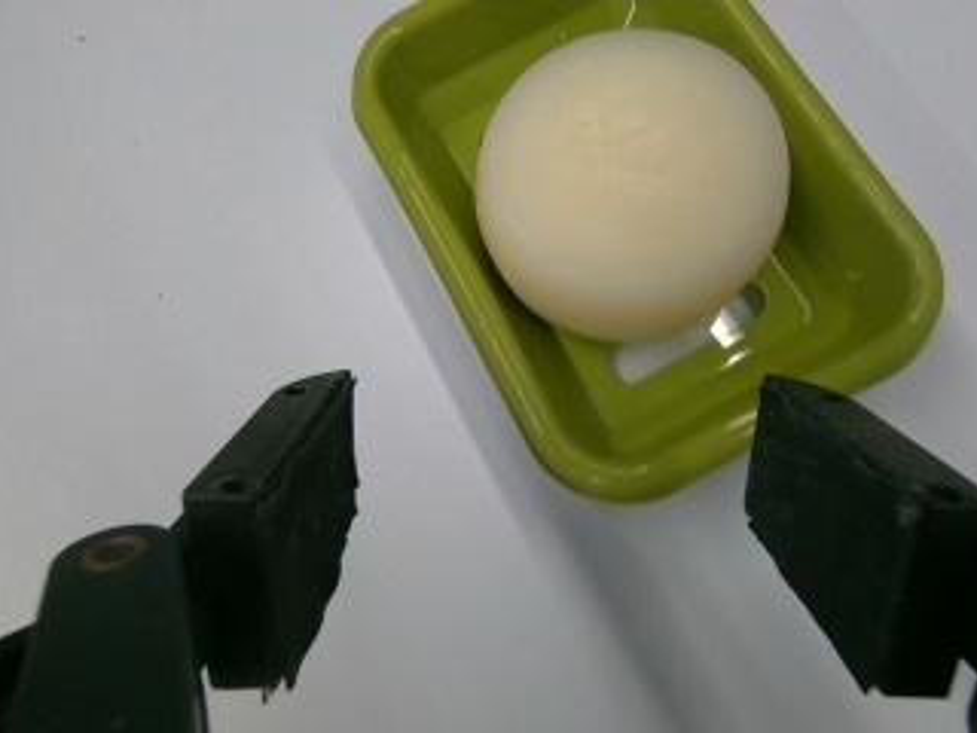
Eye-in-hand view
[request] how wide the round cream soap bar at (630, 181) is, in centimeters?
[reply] Probably around 6.7 centimeters.
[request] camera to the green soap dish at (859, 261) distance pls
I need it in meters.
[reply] It's about 0.147 meters away.
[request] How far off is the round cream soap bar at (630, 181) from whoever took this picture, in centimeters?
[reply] Looks like 13.1 centimeters.
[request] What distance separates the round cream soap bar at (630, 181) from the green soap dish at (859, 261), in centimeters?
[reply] Just about 5.8 centimeters.
